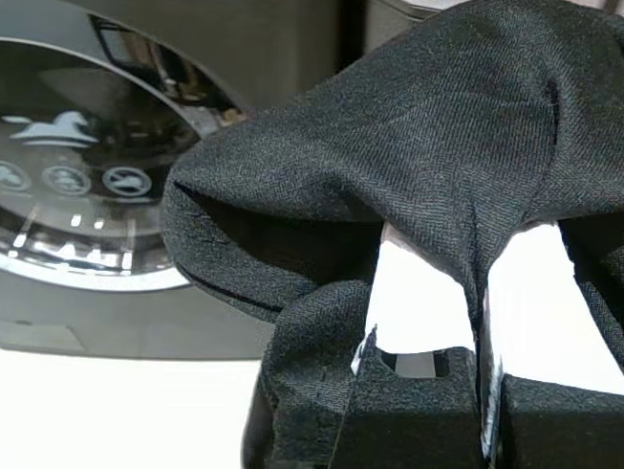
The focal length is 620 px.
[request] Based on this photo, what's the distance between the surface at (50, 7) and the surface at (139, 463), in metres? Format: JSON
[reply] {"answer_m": 0.853}
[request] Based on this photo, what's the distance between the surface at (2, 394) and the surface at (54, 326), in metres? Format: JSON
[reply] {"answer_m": 0.207}
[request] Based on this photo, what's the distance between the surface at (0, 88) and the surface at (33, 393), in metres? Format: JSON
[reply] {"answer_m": 0.736}
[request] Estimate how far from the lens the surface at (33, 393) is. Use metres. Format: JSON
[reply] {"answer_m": 1.290}
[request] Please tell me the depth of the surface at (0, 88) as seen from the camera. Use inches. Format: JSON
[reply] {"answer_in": 29.3}
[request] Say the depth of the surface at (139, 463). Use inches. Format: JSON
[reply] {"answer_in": 47.5}
